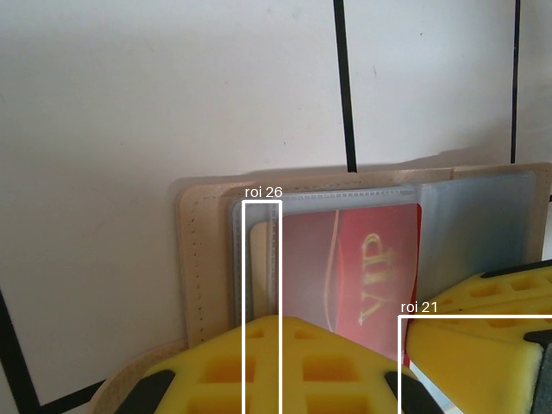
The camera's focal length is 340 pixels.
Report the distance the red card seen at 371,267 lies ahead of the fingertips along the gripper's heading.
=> 0.7 inches
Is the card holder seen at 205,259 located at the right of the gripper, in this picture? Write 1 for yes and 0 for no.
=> 0
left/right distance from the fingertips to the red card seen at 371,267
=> 1.1 inches to the right
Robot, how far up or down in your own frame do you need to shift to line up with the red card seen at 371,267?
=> 0.3 inches up
